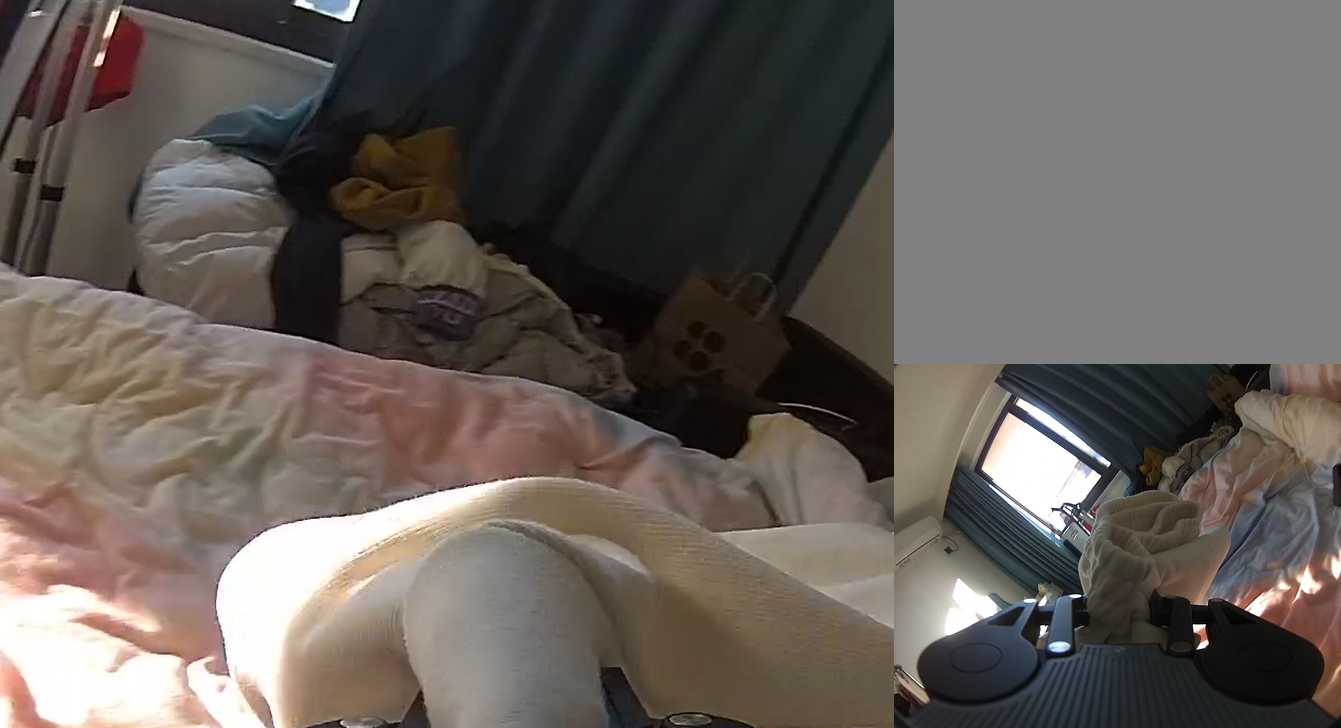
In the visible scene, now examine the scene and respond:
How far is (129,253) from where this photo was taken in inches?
64.91

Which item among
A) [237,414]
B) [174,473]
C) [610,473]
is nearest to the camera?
[174,473]

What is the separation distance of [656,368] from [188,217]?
1107 mm

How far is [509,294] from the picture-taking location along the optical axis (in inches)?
53.90

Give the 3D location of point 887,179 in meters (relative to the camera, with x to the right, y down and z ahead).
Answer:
(1.163, -0.542, 1.868)

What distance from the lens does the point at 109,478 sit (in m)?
0.51

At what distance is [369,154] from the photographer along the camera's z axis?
55.84 inches

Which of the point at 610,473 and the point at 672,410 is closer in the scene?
the point at 610,473

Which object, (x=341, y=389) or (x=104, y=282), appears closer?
(x=341, y=389)

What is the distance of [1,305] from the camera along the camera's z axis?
2.054ft

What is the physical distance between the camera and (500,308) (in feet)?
4.46

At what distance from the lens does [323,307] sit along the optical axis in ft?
4.07

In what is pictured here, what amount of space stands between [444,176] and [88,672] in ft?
4.07

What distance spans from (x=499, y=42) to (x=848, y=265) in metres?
1.08

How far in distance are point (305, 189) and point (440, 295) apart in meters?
0.32

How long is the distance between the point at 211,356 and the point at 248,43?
3.846ft

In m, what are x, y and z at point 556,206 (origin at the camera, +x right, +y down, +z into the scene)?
(0.251, -0.372, 1.832)

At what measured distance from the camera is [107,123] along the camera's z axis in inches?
60.42

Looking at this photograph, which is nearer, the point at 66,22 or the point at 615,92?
the point at 66,22

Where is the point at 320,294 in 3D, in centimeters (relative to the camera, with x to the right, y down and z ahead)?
(-20.0, -11.4, 124.3)

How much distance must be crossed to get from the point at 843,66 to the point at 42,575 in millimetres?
2085

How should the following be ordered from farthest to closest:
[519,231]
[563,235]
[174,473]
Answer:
[563,235], [519,231], [174,473]

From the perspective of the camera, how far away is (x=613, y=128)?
176.1cm
